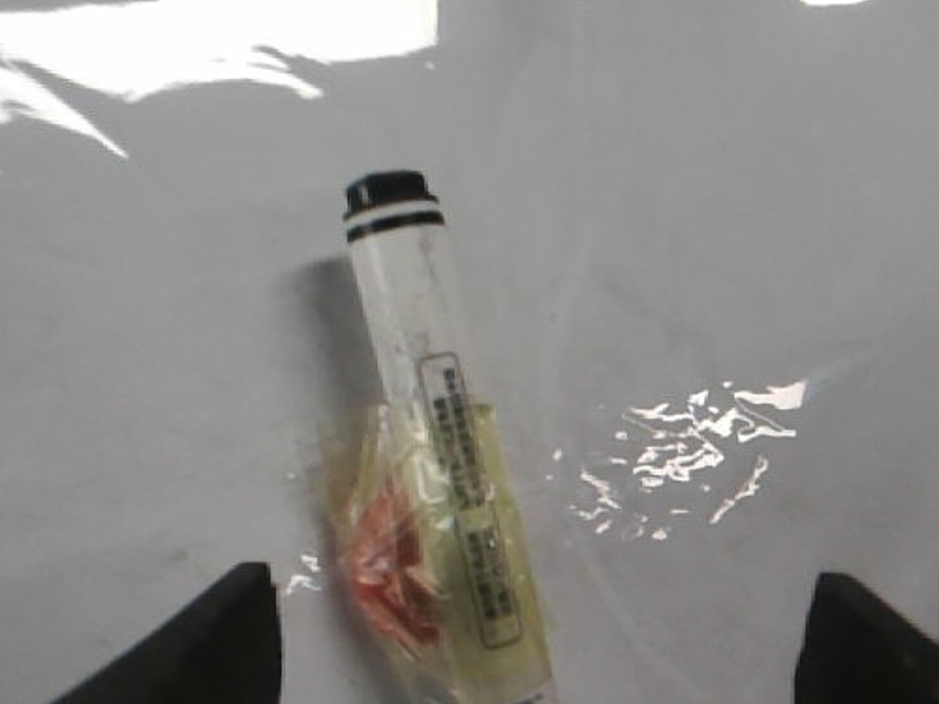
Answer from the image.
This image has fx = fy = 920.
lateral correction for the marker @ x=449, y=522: Left.
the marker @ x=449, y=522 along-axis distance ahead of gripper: 0.021 meters.
